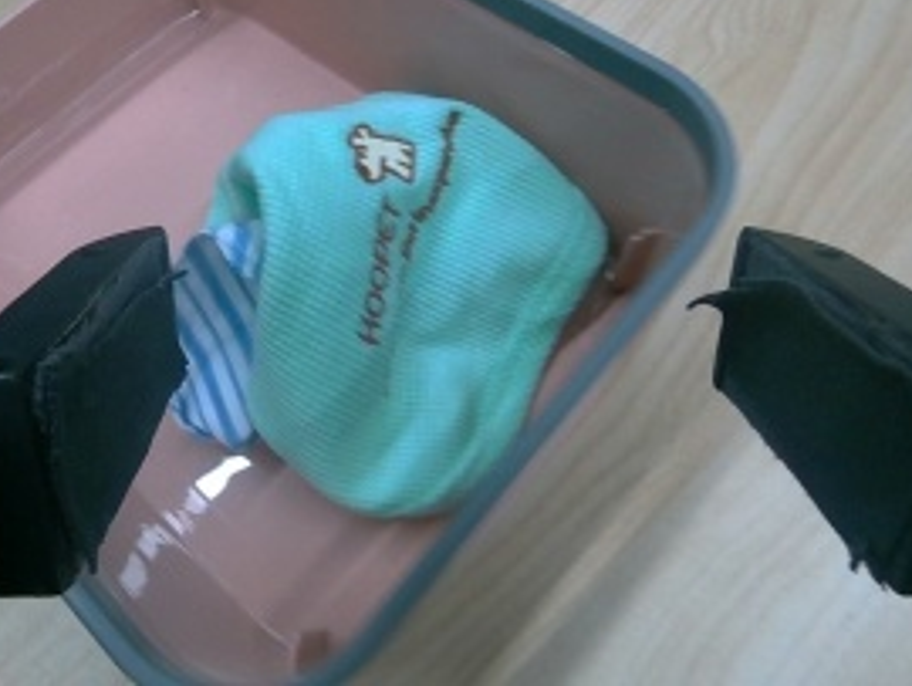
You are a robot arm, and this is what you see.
1. Could you tell me the width of the teal cloth @ (434, 258) in mm? A rough figure will do. Just the number.
119
2. Give the 3D distance separating the blue striped cloth @ (217, 268) and the teal cloth @ (434, 258). In mm, please. A rough figure will do. Just the number.
71
